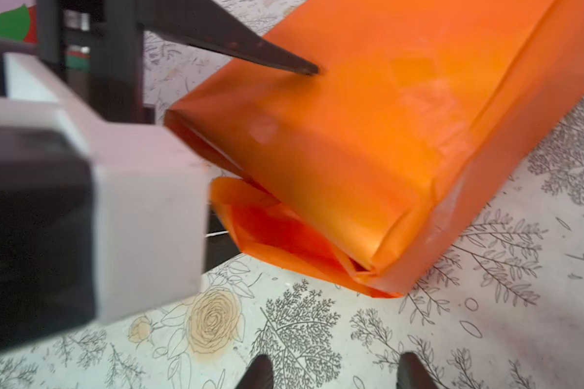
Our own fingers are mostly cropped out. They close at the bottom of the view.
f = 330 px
<question>The gift box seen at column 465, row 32: lateral and vertical shift needed to align the TCP? Give it in inches. No need to be exact. Use signs: + is right and up.</question>
<answer>+2, +3</answer>
<question>How far ahead of the fingertips, in the direction they point, is the gift box? Give it in inches. No need to be exact.</question>
<answer>4</answer>
